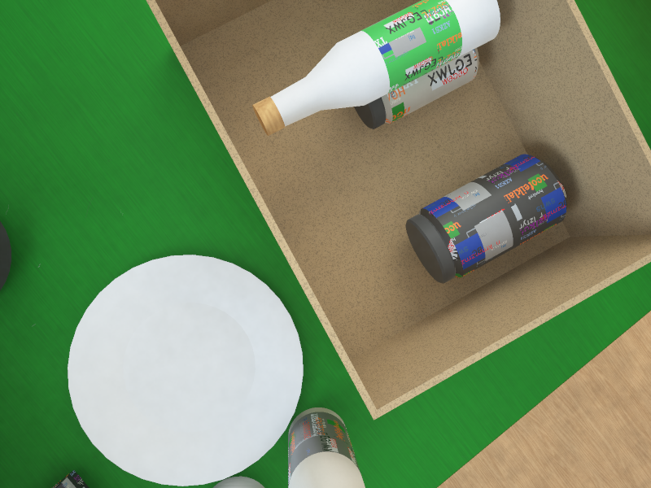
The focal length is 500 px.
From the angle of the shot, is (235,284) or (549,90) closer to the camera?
(549,90)

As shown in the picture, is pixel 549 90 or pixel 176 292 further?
pixel 176 292

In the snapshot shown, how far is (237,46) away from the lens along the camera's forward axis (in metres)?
0.548

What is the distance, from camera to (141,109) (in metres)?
0.543

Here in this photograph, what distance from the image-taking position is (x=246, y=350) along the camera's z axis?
0.548 m

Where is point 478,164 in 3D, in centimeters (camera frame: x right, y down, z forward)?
(17.3, -8.9, 56.9)

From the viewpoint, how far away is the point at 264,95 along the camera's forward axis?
1.806 feet

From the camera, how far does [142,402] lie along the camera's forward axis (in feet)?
1.770

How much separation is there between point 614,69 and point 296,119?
395 mm

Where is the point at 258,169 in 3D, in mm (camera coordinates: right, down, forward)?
(-73, -81, 550)

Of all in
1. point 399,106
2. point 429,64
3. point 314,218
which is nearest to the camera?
point 429,64

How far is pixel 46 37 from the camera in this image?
0.536 meters

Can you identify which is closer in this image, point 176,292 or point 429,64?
point 429,64

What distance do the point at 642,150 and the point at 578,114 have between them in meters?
0.070

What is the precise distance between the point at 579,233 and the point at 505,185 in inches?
5.06

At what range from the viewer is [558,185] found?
1.611 feet

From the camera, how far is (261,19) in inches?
21.66

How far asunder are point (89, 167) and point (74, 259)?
0.099m

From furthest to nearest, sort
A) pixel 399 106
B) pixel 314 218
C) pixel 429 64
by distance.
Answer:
pixel 314 218 → pixel 399 106 → pixel 429 64

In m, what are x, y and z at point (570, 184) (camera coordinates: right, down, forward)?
(0.255, -0.062, 0.526)

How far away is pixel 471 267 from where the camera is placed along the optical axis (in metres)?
0.501

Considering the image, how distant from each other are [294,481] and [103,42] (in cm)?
47.9

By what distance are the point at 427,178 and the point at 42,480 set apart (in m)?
0.527
